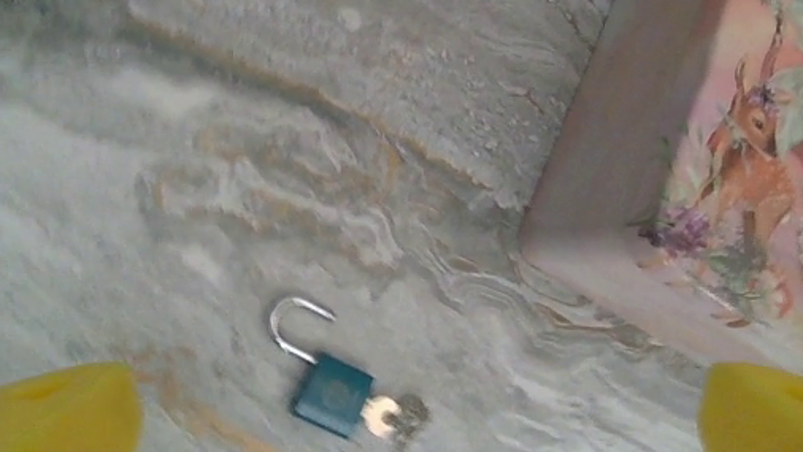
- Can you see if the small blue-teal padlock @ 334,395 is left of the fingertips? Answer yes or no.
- Yes
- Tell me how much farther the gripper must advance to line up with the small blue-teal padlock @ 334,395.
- Approx. 10.2 cm
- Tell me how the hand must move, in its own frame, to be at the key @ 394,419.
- 0.8 cm to the left, 12.5 cm down, 10.9 cm forward
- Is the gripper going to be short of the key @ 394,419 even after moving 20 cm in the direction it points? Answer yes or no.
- No
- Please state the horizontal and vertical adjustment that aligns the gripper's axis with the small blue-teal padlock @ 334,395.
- 3.0 cm to the left, 10.5 cm down
